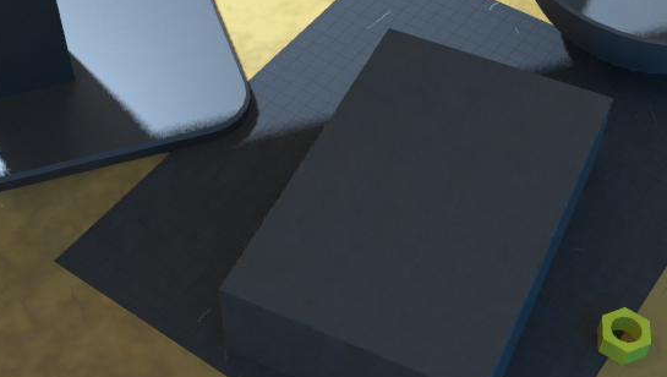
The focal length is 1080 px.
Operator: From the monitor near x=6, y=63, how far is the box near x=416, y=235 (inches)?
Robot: 8.8 in
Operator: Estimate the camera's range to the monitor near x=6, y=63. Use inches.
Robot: 20.3 in
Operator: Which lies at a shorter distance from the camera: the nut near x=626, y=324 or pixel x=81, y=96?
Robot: The nut near x=626, y=324
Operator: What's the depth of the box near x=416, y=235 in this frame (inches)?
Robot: 17.1 in
